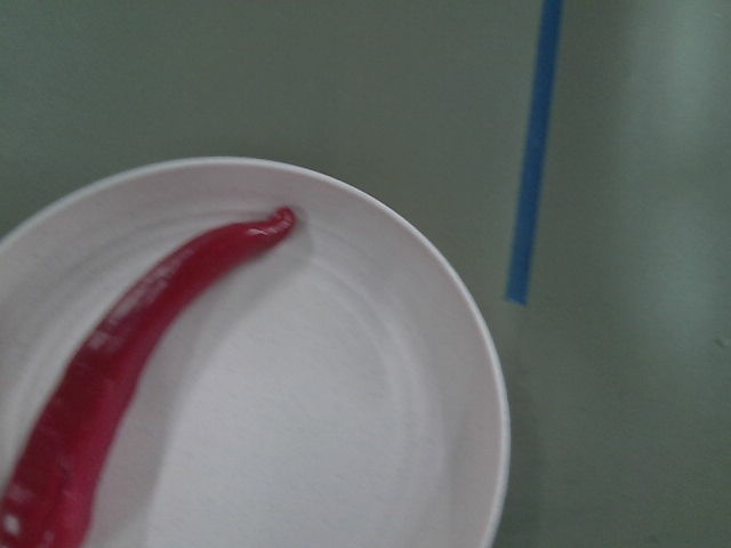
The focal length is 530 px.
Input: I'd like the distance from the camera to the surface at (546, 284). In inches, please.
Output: 9.5 in.
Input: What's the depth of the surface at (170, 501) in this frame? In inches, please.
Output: 8.2 in.
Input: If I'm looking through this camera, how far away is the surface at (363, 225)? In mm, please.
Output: 220 mm.
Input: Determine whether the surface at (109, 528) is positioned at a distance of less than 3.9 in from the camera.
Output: No.
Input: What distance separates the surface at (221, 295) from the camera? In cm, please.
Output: 22.5 cm.
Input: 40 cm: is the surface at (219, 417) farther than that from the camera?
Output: No.
